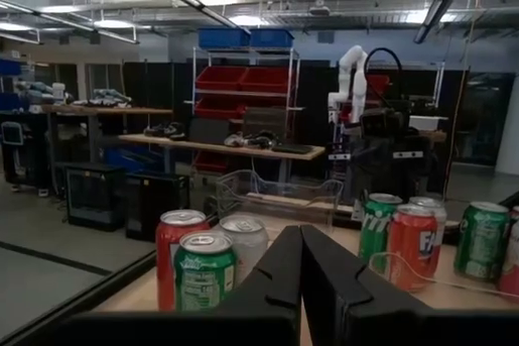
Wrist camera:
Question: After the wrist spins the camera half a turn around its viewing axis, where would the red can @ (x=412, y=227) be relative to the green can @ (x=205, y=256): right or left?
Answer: Left

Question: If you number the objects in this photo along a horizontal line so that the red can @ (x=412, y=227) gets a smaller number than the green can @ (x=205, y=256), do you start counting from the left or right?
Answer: Right

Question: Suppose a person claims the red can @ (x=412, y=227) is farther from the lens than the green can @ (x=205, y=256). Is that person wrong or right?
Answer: Right

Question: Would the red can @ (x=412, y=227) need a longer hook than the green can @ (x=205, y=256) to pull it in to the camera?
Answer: Yes

